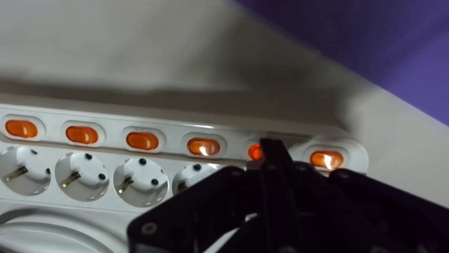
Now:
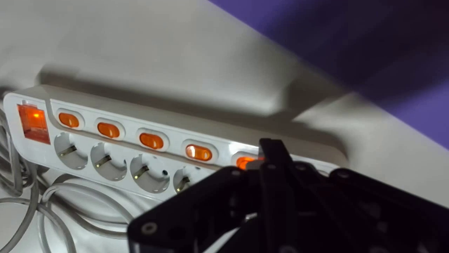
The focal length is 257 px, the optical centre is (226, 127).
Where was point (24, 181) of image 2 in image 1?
out of view
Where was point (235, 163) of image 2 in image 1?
[246, 152]
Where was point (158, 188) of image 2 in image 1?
[150, 200]
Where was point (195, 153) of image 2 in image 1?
[199, 148]
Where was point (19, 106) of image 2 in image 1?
out of view
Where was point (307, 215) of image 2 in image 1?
on the gripper
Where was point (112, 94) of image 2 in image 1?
[75, 97]
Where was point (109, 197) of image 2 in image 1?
[74, 231]
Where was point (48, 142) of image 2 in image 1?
out of view
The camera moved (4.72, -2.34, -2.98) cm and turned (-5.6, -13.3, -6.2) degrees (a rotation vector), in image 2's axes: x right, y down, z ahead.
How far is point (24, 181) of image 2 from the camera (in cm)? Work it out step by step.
In image 1: out of view, so can't triangulate
Depth ~ 31.6 cm
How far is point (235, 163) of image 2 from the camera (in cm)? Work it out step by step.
In image 1: (246, 152)
Lens distortion: small
Without the rotation = (246, 152) rotated by (5.6, 13.3, 6.2) degrees = (306, 133)
Parallax in x = 306 - 235 = 71 px
Pixels from centre = 306 - 226 = 80 px
Depth = (focal length * move right - pixels from centre * move ahead) / parallax = (257 * 4.72 - 80 * (-2.98)) / 71 = (1213.04 - (-238.4)) / 71 = 1451.44 / 71 = 20.4 cm
